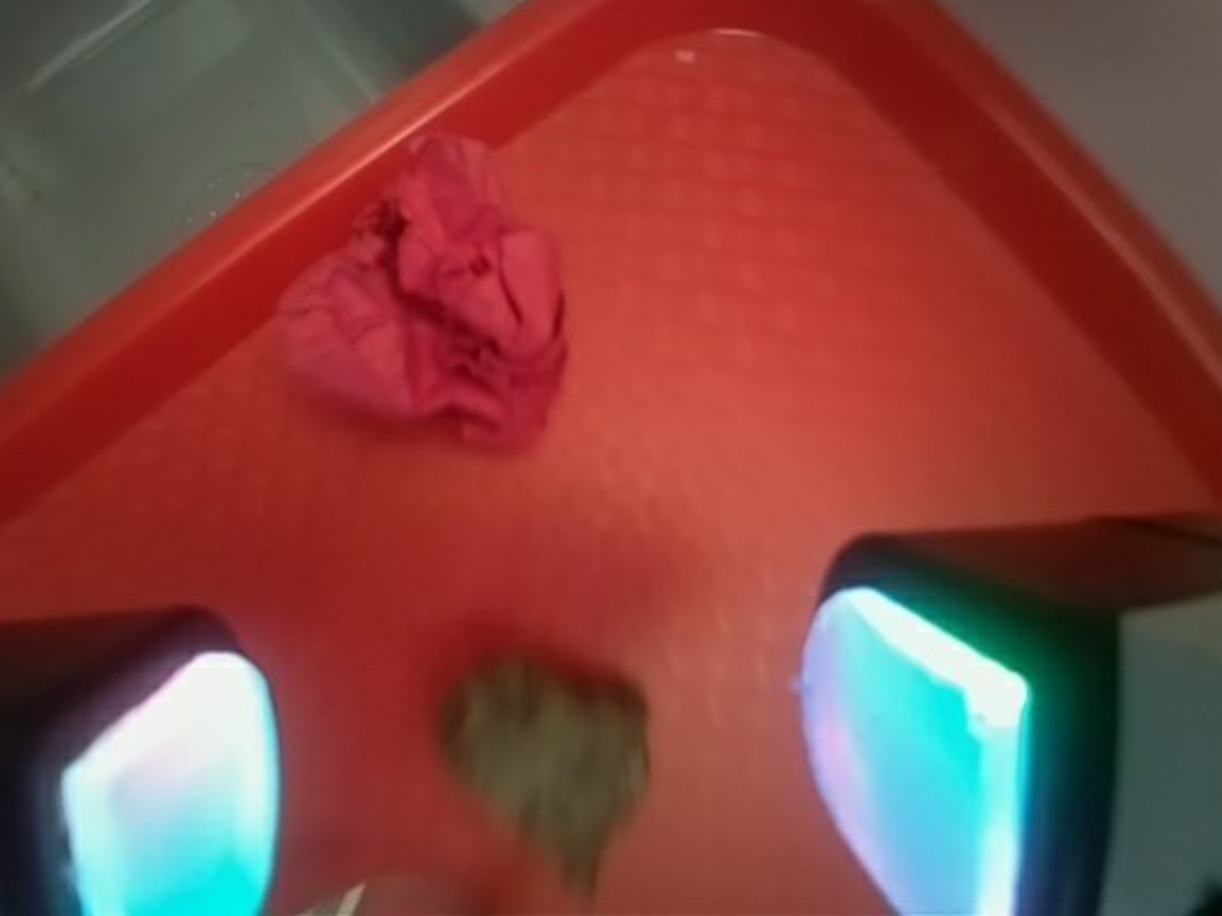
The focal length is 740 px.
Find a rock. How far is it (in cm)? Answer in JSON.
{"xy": [553, 752], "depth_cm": 10.7}
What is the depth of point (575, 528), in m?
0.141
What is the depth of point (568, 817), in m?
0.104
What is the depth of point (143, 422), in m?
0.146
